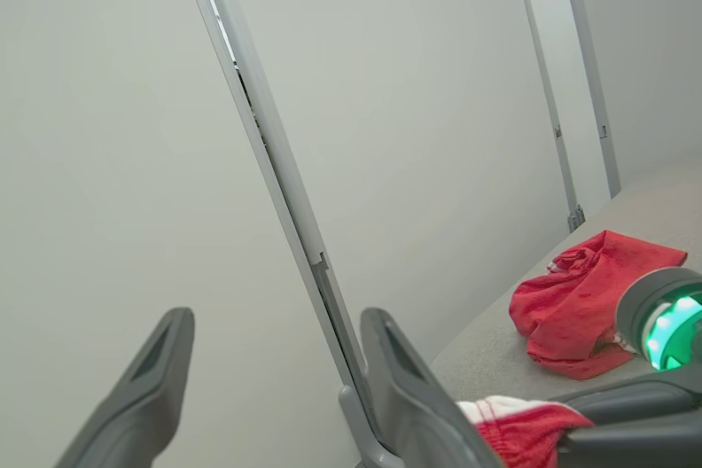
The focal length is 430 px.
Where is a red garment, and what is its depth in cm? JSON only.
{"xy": [563, 304], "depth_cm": 45.2}
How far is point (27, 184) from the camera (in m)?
0.538
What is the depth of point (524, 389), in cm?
48.8
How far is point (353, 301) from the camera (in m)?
0.870
